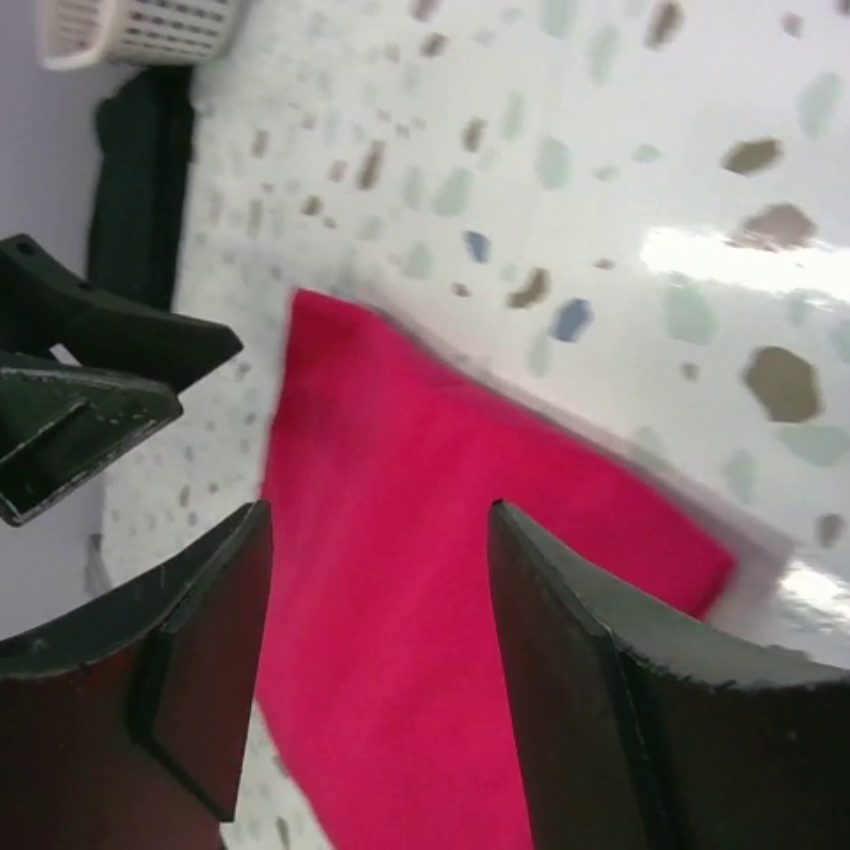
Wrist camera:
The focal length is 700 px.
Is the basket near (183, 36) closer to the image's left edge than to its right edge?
yes
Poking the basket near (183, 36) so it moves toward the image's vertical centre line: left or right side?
left
